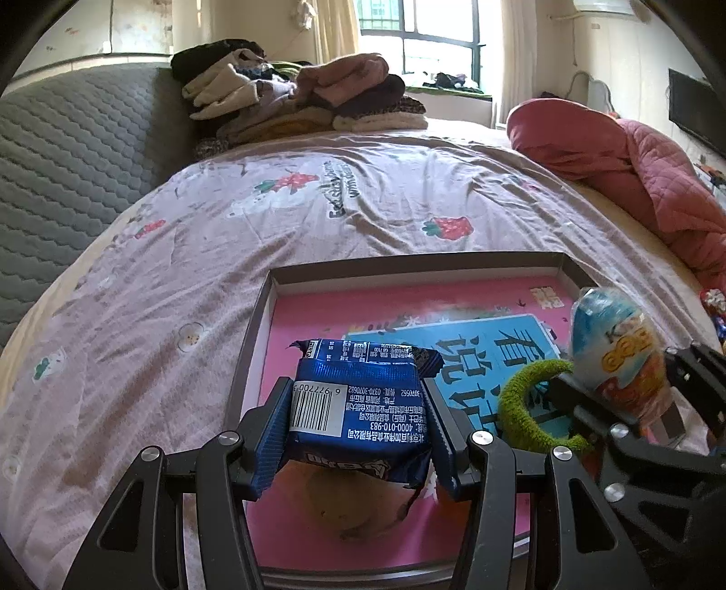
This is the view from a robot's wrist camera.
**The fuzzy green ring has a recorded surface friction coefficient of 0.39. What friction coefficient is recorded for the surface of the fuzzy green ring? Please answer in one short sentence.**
The recorded surface friction coefficient of the fuzzy green ring is 0.39.

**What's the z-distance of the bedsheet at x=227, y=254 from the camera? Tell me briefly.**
Maybe 29.9 cm.

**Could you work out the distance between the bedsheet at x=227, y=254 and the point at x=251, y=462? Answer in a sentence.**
I'd say 28.3 cm.

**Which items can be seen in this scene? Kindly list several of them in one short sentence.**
The scene includes a dark blue packet, a pink-based tray, a fuzzy green ring, a patterned bedsheet, a pile of folded fabric, a pink quilt and a window.

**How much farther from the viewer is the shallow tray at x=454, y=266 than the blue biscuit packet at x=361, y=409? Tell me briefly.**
Roughly 14.3 cm.

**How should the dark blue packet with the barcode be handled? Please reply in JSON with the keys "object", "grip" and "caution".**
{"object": "dark blue packet with a barcode", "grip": "light and even pressure on opposite sides", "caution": "avoid squeezing hard, as the wrapper or its contents may be damaged"}

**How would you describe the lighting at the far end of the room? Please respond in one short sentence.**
Bright daylight enters through the window at the far end of the room.

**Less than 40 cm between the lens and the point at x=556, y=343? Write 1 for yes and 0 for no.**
1

